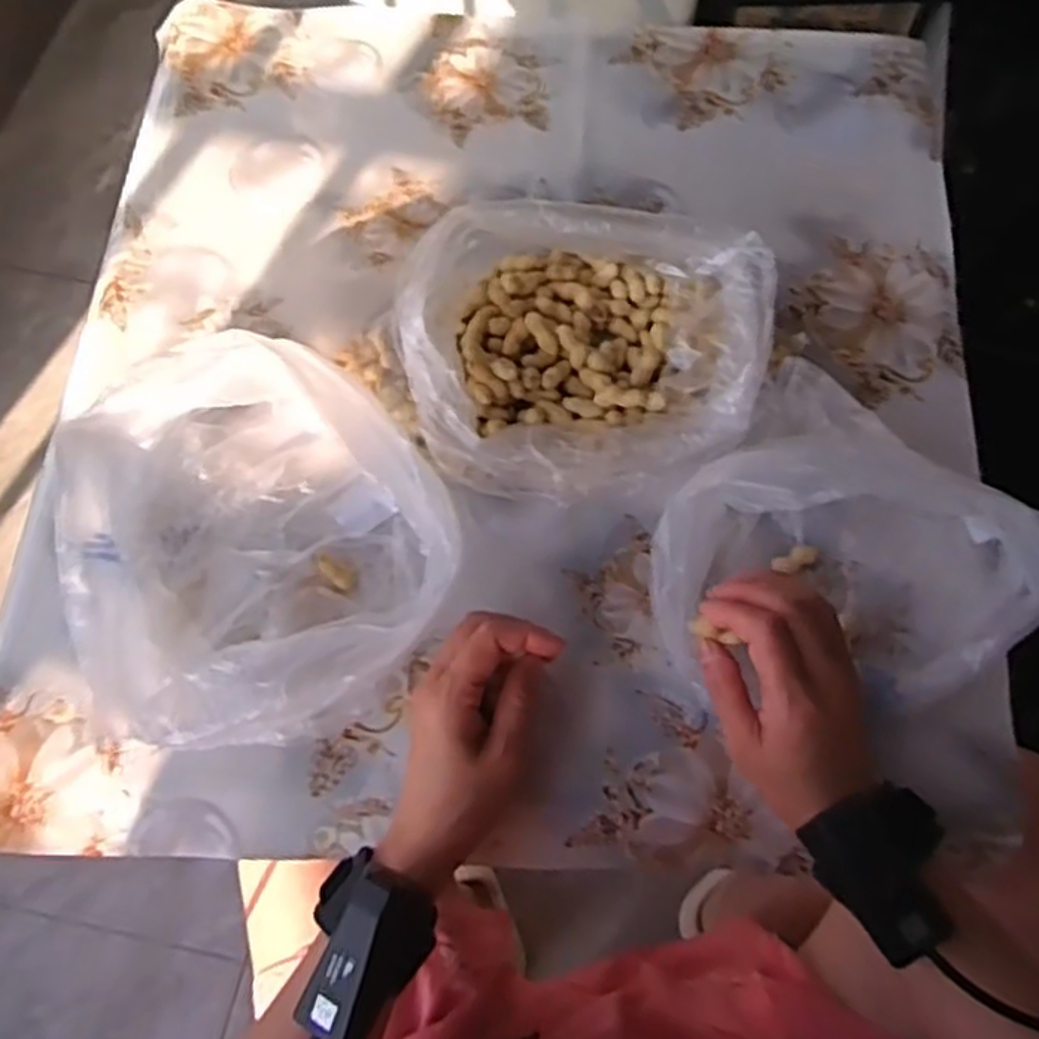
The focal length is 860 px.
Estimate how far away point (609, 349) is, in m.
0.473
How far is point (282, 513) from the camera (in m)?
0.452
